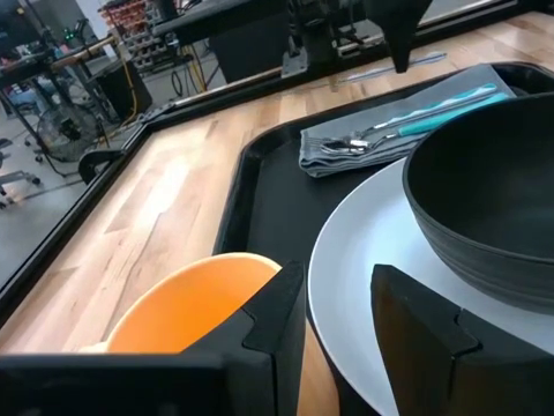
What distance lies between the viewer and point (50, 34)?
11.430 ft

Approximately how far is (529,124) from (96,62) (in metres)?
4.28

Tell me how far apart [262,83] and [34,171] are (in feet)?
12.50

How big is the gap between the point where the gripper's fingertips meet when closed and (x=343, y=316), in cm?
10.8

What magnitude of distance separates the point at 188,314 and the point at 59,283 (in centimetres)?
28.8

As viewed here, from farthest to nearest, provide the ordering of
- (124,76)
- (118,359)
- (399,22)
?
(124,76)
(399,22)
(118,359)

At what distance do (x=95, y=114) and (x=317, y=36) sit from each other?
11.539 ft

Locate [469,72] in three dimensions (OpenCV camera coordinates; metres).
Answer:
(0.231, -0.163, 0.431)

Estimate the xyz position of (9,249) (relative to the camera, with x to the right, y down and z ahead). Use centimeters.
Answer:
(-178.8, 27.7, 262.3)

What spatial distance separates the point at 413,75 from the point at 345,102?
0.11 meters

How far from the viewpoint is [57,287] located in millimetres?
406

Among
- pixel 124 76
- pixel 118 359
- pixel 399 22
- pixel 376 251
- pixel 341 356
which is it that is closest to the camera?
pixel 118 359

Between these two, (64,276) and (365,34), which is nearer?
(64,276)

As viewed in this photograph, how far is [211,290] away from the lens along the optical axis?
19.2cm

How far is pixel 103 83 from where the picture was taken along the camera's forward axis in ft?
11.94

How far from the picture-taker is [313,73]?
68.2 cm

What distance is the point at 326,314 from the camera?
0.20 meters

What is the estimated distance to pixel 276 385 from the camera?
2.36 inches

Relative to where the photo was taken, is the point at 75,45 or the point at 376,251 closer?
the point at 376,251

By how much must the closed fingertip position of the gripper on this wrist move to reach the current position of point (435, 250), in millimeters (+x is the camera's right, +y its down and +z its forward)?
(66, 2, 83)

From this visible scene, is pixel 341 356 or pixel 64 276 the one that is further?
pixel 64 276

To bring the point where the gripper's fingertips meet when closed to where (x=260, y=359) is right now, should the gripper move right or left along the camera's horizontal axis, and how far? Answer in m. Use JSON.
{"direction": "left", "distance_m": 0.021}

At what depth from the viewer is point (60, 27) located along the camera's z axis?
3582 mm

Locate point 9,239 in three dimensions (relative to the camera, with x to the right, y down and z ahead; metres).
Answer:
(-1.870, 0.224, 2.744)

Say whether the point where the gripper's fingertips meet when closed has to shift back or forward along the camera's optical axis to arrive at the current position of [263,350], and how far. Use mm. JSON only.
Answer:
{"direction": "back", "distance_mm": 49}

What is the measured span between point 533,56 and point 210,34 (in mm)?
807

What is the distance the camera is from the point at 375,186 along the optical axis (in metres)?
0.29
